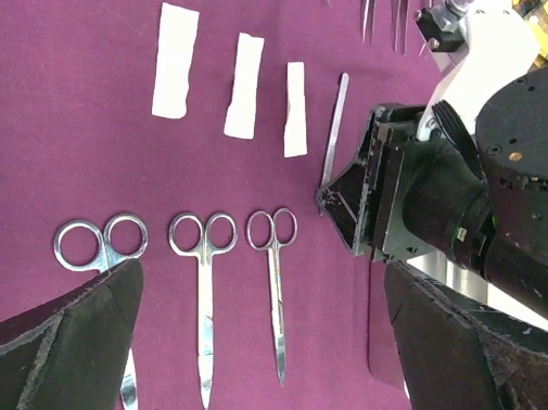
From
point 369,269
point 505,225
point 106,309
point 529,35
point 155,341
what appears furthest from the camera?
point 369,269

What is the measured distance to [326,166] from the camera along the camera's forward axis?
1.172ft

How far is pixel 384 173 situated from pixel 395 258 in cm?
5.7

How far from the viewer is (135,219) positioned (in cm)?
25.4

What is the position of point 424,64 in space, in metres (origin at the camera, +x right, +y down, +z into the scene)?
(0.158, -0.147, 0.451)

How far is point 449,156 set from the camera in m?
0.243

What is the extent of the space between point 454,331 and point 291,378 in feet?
0.873

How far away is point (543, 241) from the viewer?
6.12 inches

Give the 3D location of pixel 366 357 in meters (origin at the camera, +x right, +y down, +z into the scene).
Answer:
(0.086, 0.143, 0.393)

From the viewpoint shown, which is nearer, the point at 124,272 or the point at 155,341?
the point at 124,272

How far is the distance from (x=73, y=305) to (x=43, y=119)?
0.161 meters

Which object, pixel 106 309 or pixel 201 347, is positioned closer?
pixel 106 309

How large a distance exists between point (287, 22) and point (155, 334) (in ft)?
0.814

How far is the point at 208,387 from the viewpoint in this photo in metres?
0.287

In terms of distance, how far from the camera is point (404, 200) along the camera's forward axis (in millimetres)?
248

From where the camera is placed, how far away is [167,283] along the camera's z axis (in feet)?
0.883

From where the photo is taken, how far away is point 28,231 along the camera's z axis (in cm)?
21.9

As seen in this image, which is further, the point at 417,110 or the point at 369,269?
the point at 369,269

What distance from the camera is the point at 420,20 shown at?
9.10 inches

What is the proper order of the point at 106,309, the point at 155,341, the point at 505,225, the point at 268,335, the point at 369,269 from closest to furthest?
the point at 106,309 < the point at 505,225 < the point at 155,341 < the point at 268,335 < the point at 369,269

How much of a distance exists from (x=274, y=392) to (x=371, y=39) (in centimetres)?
31.8

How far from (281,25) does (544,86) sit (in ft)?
0.719

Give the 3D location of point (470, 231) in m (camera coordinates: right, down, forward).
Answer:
(0.099, 0.013, 0.215)
